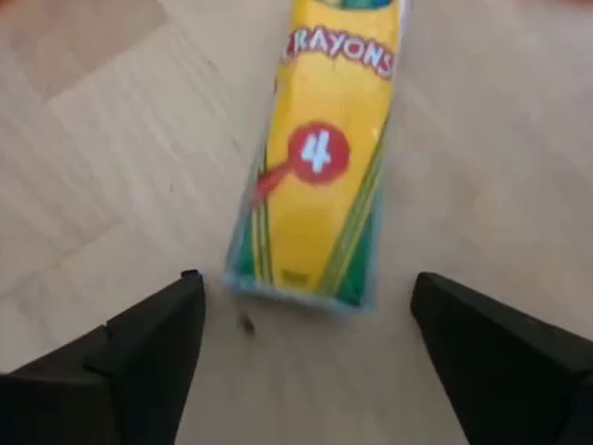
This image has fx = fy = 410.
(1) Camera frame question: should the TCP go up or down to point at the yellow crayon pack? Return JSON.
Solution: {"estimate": "up"}
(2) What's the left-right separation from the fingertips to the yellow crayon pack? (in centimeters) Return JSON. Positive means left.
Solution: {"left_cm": 0.3}
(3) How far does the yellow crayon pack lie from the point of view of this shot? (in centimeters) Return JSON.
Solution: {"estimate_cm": 9.7}
